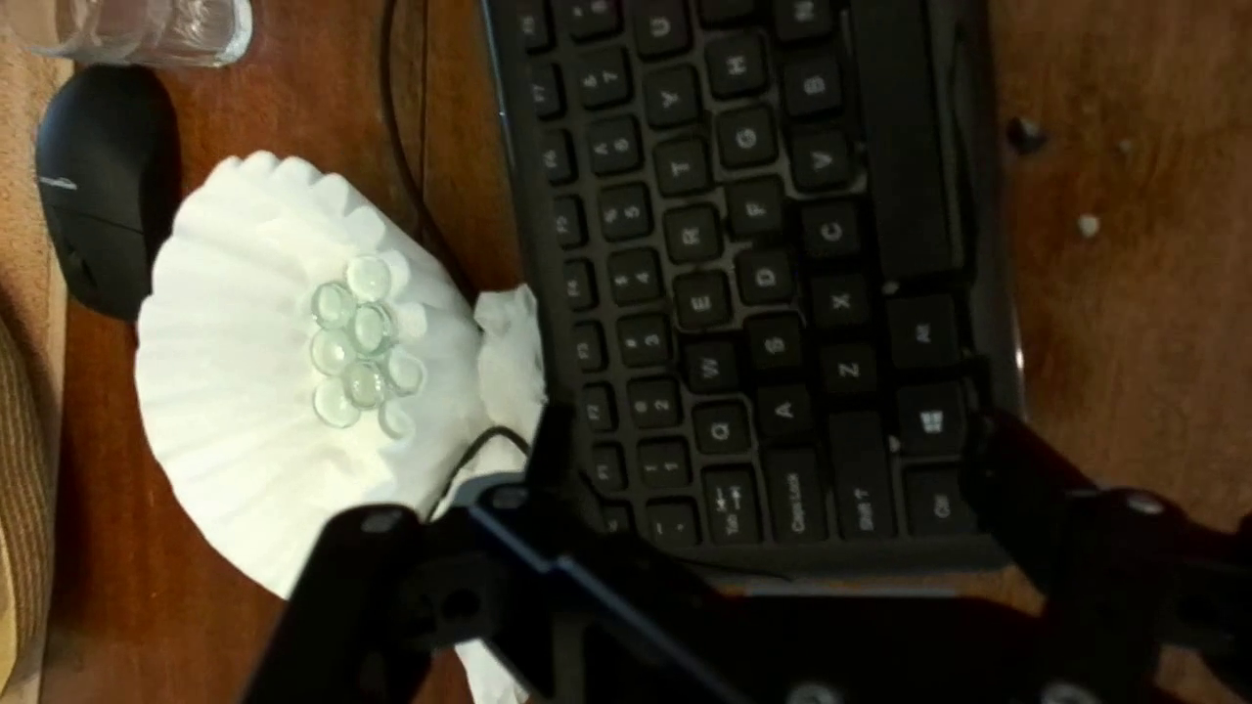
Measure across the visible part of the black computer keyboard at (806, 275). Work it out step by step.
Physical size ≈ 12.7 cm
Edges: (541, 302), (1003, 256)
Apparent size = √((1003 - 541)² + (302 - 256)²) = 464 px
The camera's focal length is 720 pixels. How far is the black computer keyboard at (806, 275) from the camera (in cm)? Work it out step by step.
Depth = focal length · physical size / apparent size = 720 · 12.7 / 464 = 19.7 cm
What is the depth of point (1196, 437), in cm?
18.8
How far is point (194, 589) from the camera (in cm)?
33.9
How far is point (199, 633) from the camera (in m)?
0.34
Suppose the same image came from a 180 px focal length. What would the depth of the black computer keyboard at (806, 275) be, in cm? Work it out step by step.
Depth = focal length · physical size / apparent size = 180 · 12.7 / 464 = 4.9 cm
